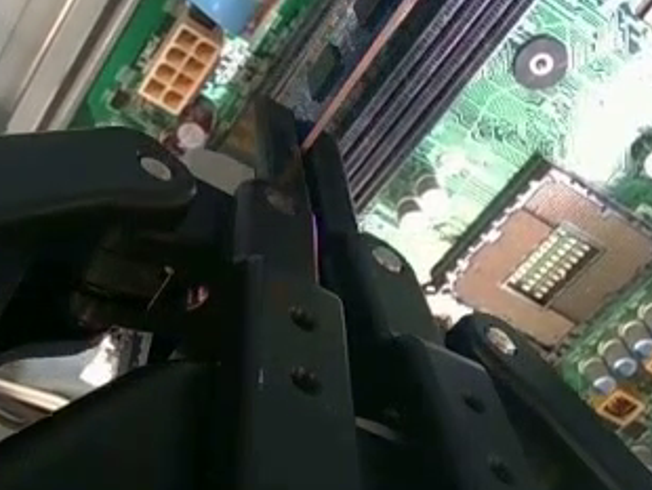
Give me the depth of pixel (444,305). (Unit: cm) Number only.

22

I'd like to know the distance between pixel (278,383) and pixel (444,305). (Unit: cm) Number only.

14

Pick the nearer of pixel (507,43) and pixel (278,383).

pixel (278,383)

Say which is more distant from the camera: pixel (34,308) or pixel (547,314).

pixel (547,314)

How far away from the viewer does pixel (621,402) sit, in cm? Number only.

23

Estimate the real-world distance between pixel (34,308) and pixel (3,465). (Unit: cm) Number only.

4

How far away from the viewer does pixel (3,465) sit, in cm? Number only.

7

